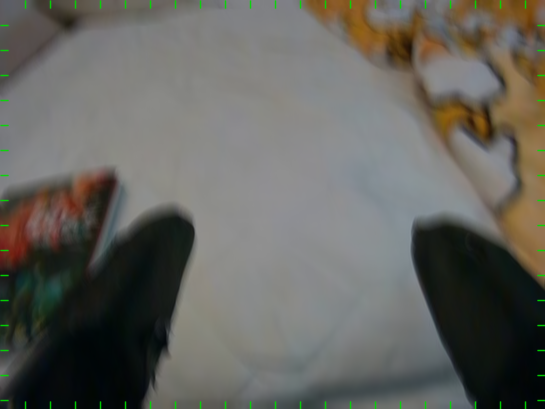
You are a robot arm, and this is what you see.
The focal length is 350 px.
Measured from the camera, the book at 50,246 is 34 centimeters away.
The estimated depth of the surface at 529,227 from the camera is 30 centimeters.
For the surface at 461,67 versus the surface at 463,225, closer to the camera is the surface at 463,225.
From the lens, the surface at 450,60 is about 43 centimeters away.
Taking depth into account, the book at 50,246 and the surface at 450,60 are 50 centimeters apart.
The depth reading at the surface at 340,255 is 32 centimeters.
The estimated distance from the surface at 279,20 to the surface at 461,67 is 52 centimeters.
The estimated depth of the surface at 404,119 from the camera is 45 centimeters.
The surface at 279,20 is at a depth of 81 centimeters.
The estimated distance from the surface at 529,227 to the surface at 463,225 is 27 centimeters.
